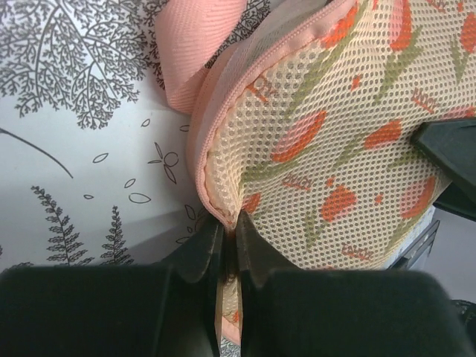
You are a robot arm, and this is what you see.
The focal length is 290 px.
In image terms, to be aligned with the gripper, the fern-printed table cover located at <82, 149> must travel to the right.
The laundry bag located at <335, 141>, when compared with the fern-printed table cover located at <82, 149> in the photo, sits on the right.
